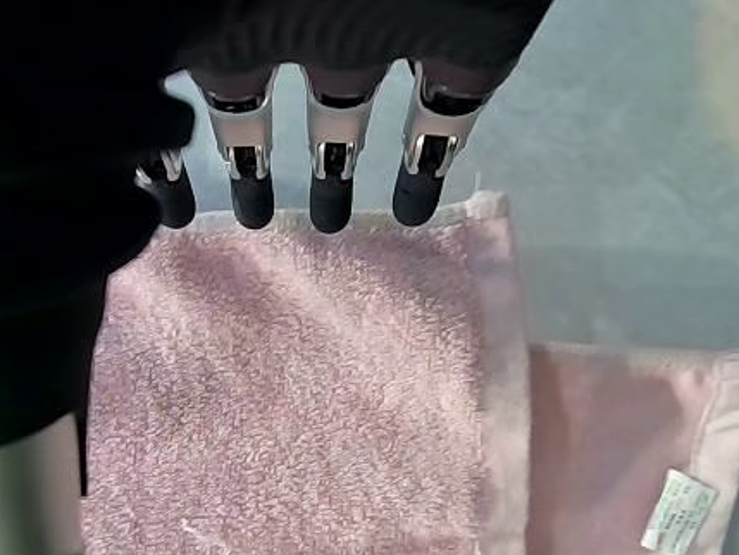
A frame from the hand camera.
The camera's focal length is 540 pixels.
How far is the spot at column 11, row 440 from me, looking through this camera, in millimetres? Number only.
53
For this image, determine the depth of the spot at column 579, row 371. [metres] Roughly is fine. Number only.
0.26
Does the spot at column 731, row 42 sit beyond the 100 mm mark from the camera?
yes
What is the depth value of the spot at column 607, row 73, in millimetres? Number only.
294
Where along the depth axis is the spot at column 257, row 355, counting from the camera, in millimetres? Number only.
199
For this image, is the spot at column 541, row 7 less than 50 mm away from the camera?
no
